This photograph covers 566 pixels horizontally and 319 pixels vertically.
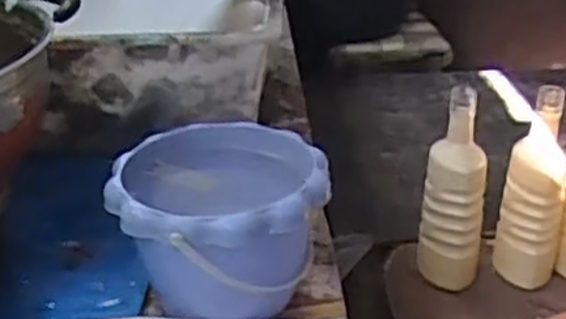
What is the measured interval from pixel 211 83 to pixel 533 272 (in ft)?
1.835

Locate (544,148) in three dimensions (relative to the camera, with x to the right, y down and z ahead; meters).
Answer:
(0.341, -0.014, 1.122)

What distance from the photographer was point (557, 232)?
113.3cm

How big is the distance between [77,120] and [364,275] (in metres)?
0.567

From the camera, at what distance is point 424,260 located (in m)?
1.167

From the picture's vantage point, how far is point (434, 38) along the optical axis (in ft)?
8.653

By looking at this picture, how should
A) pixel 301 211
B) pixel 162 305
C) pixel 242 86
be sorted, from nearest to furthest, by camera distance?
pixel 301 211 < pixel 162 305 < pixel 242 86

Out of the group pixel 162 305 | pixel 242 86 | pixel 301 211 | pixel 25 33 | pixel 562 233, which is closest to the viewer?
pixel 301 211

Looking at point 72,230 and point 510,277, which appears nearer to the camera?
point 72,230

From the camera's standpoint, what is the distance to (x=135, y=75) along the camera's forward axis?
845 mm

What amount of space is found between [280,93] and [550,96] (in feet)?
1.106

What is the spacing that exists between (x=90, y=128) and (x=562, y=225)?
625mm

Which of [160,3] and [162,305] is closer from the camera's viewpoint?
[162,305]

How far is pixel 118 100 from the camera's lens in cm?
86.3

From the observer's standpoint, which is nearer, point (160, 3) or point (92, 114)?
point (92, 114)

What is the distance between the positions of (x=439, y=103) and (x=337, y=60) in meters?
0.731

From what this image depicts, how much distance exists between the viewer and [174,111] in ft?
2.877

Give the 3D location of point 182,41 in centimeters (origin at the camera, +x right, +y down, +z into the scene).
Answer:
(-9.6, -11.3, 81.4)

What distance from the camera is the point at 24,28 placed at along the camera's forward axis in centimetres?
72.2

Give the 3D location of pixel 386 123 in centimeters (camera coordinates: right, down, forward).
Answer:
(21.0, -7.3, 174.8)

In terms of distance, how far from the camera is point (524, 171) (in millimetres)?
1097

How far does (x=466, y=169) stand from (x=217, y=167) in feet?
1.627

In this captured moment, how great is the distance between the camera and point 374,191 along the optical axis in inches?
57.11
